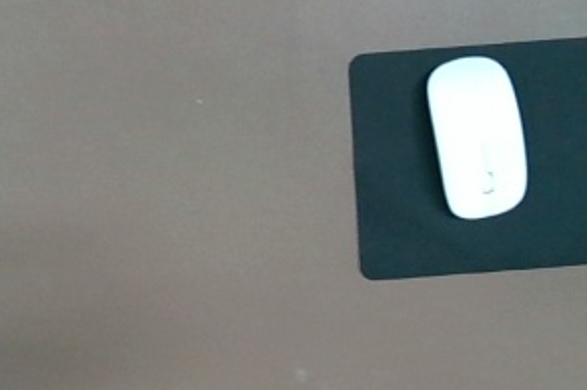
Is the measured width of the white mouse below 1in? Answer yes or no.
No
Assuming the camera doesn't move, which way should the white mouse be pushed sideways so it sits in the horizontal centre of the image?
left
